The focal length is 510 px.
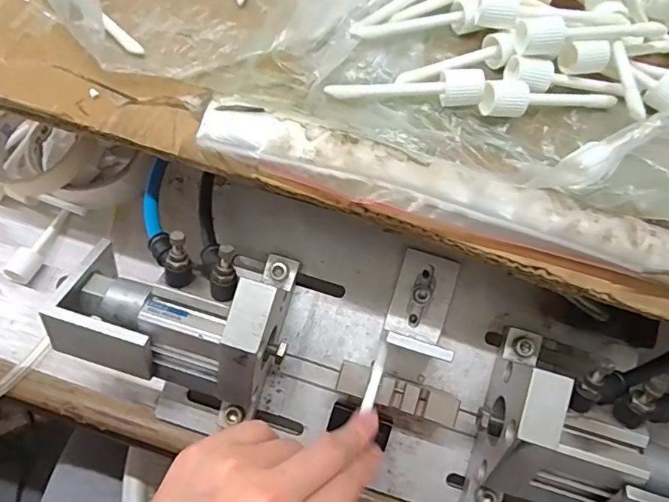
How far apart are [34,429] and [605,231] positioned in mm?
1054

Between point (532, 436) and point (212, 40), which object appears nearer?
point (532, 436)

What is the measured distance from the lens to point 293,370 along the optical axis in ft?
1.07

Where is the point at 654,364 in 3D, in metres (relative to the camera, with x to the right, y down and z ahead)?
(0.175, 0.062, 0.279)

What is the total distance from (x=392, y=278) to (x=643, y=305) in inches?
5.60

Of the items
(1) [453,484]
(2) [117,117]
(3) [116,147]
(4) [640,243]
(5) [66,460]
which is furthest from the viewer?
(5) [66,460]

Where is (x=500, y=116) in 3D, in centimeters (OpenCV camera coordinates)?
(9.0, -7.2, 27.4)

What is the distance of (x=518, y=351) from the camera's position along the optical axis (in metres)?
0.31

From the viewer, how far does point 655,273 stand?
23.1cm

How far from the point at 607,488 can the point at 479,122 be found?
7.98 inches

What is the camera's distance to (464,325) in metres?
0.32

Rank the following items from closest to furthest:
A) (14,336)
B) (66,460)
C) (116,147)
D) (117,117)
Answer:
(117,117)
(14,336)
(116,147)
(66,460)

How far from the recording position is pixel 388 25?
0.30 metres

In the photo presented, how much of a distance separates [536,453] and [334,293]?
0.481 ft

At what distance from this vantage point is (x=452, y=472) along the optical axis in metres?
0.32

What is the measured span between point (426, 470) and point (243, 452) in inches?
5.64

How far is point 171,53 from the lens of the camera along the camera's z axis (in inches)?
11.48

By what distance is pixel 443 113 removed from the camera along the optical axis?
272 millimetres

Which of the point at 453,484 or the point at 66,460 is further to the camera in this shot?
the point at 66,460

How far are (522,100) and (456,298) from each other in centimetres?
12.7

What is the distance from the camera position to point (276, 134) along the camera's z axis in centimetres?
25.2

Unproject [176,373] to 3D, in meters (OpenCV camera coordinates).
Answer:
(-0.091, 0.070, 0.294)

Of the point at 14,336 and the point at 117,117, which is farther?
the point at 14,336
